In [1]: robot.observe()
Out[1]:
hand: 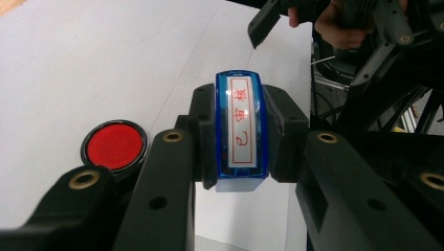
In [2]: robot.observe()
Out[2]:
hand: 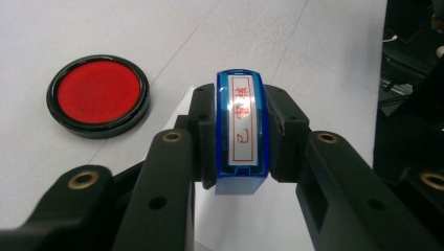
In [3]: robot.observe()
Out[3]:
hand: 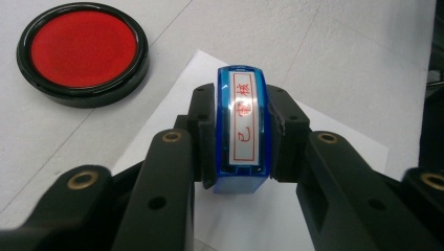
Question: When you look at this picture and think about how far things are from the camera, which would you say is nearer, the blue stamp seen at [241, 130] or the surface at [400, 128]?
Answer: the blue stamp seen at [241, 130]

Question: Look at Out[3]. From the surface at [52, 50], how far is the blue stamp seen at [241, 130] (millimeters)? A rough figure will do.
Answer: 118mm

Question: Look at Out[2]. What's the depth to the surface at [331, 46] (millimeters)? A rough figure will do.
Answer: 258mm

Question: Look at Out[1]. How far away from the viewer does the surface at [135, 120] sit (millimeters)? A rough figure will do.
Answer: 282mm

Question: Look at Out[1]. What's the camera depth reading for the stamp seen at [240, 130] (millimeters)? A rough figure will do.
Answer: 99mm

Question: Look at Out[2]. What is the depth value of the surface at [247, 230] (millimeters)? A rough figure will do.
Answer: 152mm

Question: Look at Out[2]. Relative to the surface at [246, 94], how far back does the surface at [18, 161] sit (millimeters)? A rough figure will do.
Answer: 48mm

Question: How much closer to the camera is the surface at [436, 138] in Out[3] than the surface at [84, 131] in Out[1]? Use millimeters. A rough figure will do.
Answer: 84mm

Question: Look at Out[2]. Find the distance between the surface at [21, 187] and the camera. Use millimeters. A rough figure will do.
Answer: 139mm

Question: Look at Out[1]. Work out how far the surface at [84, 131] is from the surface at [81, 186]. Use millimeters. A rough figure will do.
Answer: 240mm

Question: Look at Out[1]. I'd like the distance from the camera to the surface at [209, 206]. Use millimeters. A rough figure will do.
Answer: 236mm

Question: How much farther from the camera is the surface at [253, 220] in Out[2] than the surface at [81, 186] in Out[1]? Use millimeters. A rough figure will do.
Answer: 97mm

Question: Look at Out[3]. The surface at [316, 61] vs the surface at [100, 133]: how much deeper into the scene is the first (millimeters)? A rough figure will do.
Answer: 49mm

